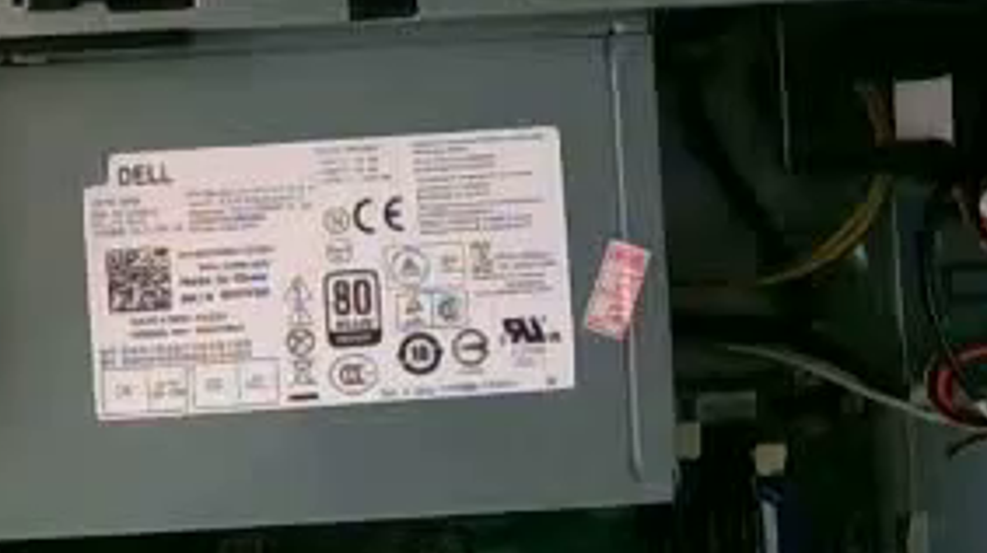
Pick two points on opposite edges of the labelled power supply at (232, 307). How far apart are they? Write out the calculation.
Physical size: about 7.8 cm
Endpoints: (218, 40), (244, 523)
Size in the image = sqrt((244 - 218)^2 + (523 - 40)^2) = 484 px
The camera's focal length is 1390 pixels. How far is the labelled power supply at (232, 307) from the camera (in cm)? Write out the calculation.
Depth = focal length * physical size / size in the image = 1390 * 7.8 / 484 = 22.4 cm
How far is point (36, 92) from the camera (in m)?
0.223
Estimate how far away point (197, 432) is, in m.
0.222
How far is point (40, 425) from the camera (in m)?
0.222
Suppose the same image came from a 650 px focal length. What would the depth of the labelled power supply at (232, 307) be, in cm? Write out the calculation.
Depth = focal length * physical size / size in the image = 650 * 7.8 / 484 = 10.5 cm
